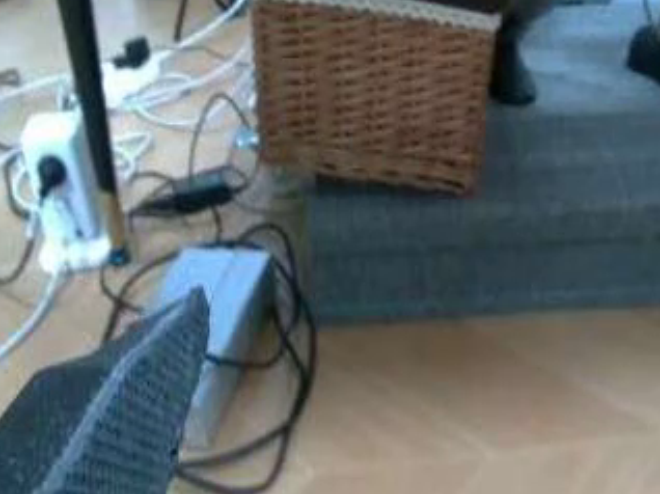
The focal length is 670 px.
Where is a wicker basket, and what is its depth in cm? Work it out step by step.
Pixel: (370, 79)
Edge pixels: (255, 74), (484, 102)
Apparent size = sqrt((484 - 255)^2 + (102 - 74)^2) = 231 px
Actual size: about 28.8 cm
Depth = focal length * actual size / apparent size = 670 * 28.8 / 231 = 83.5 cm
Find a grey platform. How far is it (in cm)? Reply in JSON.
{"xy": [623, 194], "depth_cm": 90.8}
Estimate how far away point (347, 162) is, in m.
0.890
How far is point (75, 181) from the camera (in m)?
0.981
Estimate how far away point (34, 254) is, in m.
1.053
